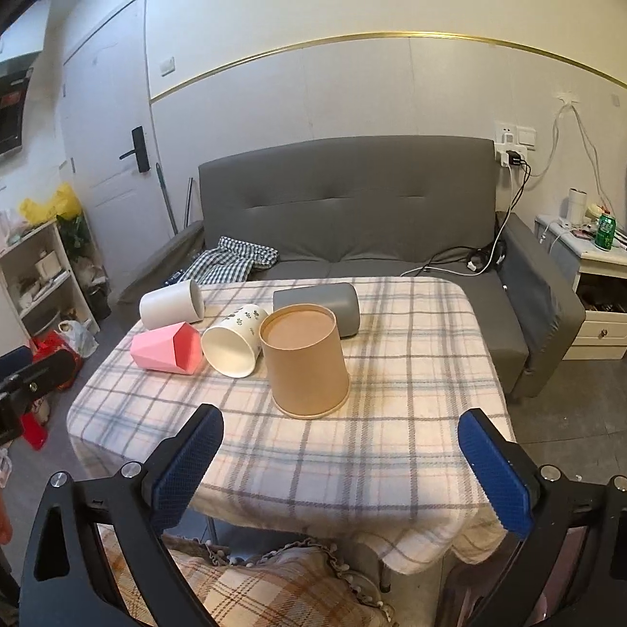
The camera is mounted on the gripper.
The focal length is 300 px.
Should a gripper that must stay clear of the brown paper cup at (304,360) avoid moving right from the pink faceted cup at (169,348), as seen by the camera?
yes
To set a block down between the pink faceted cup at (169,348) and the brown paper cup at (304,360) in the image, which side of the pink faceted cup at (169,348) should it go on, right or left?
right
